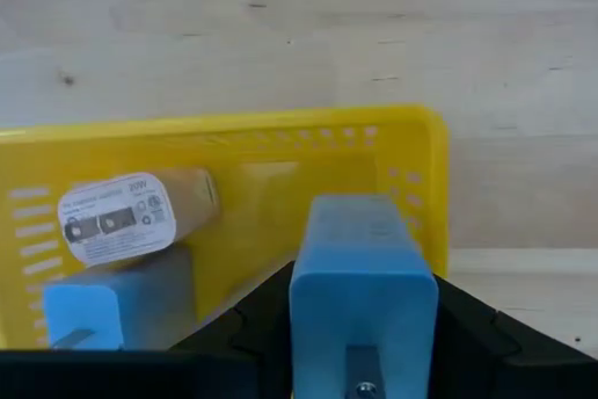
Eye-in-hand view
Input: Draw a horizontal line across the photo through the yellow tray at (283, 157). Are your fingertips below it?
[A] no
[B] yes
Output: [B] yes
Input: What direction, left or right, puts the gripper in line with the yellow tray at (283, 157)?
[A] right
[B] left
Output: [B] left
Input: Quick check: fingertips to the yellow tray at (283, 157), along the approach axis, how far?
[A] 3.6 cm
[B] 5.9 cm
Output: [B] 5.9 cm
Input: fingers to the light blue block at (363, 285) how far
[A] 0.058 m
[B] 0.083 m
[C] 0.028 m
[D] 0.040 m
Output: [D] 0.040 m
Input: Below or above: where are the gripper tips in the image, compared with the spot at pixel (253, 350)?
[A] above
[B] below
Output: [A] above
